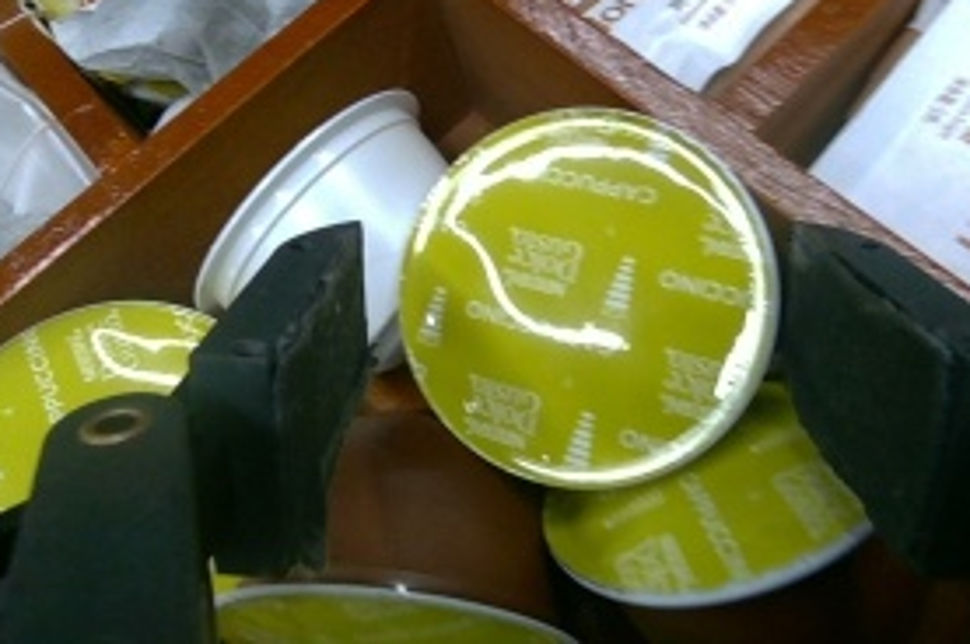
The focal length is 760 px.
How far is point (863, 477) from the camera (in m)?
0.075
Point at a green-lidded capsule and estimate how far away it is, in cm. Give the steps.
Location: (590, 295)
Edge pixels: (400, 299), (779, 299)
Apparent size = 779 − 400 = 379 px
Physical size ≈ 5.3 cm
Distance = focal length × physical size ÷ apparent size = 760 × 5.3 ÷ 379 = 10.6 cm
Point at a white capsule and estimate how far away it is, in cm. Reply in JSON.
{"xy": [330, 197], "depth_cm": 11.6}
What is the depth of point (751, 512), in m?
0.090
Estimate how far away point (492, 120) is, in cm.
15.8
